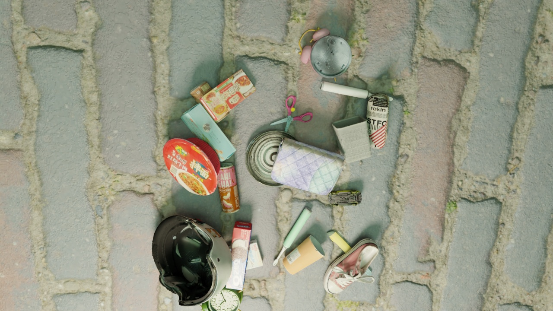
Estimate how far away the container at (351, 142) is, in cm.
117.3
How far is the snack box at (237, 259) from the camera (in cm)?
122.8
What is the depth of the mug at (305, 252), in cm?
126.4
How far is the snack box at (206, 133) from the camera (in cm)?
114.2
